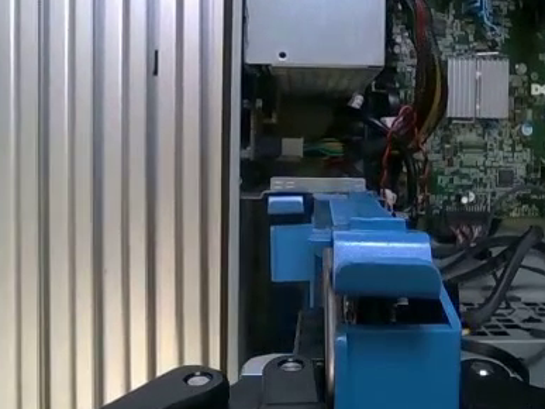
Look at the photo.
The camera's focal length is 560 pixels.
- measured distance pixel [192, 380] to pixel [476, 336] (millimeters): 258
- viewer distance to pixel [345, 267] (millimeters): 103
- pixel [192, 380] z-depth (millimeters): 113
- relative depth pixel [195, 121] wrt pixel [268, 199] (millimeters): 155
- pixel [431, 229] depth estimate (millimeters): 394
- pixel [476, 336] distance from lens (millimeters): 327
